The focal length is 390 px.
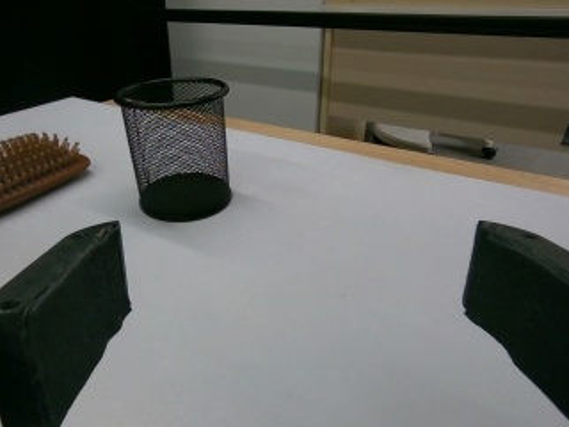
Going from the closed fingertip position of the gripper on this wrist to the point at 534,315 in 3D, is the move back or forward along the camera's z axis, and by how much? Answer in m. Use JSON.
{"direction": "back", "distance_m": 0.032}

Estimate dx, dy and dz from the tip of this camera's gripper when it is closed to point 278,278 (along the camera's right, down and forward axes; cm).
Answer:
(-0.6, 3.5, 14.6)

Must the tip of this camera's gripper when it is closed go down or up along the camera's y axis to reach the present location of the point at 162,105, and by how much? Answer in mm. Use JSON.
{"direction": "up", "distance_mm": 85}

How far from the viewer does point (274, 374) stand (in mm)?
195

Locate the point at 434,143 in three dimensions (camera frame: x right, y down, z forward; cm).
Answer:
(75.3, -35.4, 199.4)

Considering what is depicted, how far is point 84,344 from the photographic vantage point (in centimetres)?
7.3

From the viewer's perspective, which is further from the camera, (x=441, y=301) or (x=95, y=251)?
(x=441, y=301)

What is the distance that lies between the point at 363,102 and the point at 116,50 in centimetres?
97.0

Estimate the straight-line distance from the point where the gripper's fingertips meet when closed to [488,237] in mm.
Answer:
50

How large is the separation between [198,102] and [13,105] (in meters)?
1.393

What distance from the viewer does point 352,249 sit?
0.289 metres

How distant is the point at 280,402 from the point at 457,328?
0.370 feet

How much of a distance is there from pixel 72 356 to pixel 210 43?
171.8 cm

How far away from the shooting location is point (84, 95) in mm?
1505

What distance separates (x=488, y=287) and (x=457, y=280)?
0.184 metres

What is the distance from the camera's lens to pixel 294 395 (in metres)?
0.186

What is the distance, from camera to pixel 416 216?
1.090ft

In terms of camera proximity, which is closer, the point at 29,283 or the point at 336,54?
the point at 29,283

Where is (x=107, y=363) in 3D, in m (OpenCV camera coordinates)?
(-0.093, 0.079, 0.196)

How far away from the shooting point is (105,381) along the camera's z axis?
187 millimetres

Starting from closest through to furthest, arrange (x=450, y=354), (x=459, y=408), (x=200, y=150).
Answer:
(x=459, y=408) < (x=450, y=354) < (x=200, y=150)

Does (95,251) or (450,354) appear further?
(450,354)

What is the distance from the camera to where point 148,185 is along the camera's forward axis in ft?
1.007

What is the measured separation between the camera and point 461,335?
22.2cm

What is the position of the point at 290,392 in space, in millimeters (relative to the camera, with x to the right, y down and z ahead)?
(3, 87, 187)

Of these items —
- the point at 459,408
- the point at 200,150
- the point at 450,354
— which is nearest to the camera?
the point at 459,408

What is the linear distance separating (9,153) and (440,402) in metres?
0.404
